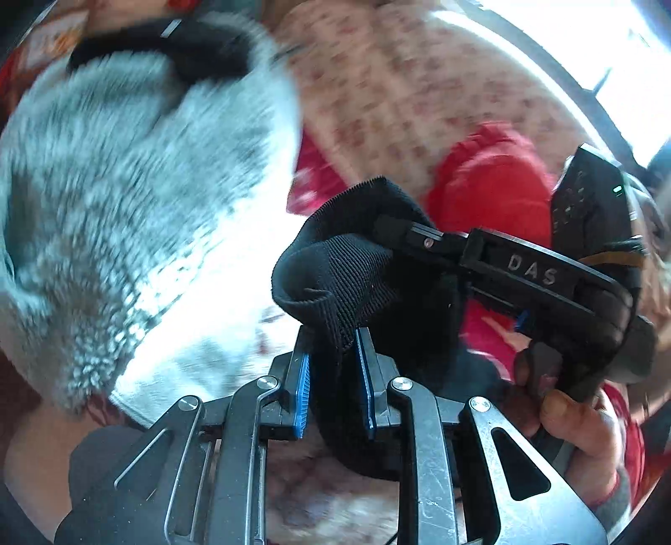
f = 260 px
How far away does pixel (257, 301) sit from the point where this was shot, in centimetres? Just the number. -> 21.2
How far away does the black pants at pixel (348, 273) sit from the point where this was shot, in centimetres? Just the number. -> 11.6
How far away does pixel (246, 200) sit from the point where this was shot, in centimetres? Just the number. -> 23.6
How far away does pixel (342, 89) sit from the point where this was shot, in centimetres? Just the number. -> 45.1
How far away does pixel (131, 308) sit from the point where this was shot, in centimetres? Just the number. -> 13.1
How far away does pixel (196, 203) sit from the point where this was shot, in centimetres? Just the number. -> 18.4
